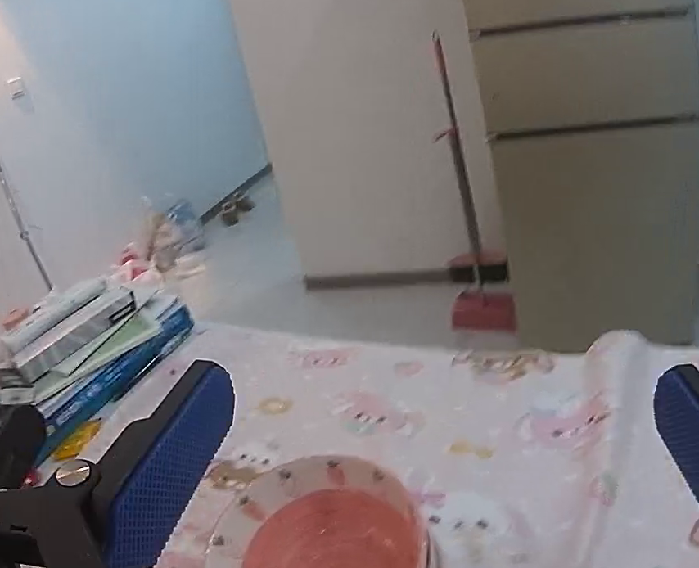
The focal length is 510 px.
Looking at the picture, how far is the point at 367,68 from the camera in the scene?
1.58m

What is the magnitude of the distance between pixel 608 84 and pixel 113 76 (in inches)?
101.29

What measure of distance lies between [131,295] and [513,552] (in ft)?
1.70

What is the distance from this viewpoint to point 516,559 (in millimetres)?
272

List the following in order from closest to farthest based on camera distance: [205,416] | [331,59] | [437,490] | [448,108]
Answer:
1. [205,416]
2. [437,490]
3. [448,108]
4. [331,59]

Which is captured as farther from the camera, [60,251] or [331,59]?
[60,251]

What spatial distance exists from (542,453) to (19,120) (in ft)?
8.38

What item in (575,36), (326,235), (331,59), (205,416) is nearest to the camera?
(205,416)

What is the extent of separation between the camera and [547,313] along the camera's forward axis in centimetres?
130.1

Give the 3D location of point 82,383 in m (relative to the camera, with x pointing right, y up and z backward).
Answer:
(-0.311, -0.121, -0.517)

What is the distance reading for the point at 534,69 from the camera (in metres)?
0.97

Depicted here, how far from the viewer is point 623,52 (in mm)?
872

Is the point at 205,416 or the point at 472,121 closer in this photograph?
the point at 205,416

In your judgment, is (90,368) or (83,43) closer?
(90,368)

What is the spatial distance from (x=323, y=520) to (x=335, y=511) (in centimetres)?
1.1

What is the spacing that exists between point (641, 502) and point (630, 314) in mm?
1096

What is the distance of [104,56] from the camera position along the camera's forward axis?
2379mm

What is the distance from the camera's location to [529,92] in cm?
100.3

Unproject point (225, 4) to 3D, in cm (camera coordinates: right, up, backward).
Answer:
(-99.2, 198.8, -321.4)

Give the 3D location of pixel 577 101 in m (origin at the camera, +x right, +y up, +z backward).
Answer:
(0.494, 0.397, -0.970)

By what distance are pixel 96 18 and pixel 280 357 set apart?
8.803 ft

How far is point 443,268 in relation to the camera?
186.2cm

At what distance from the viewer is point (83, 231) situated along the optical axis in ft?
7.84
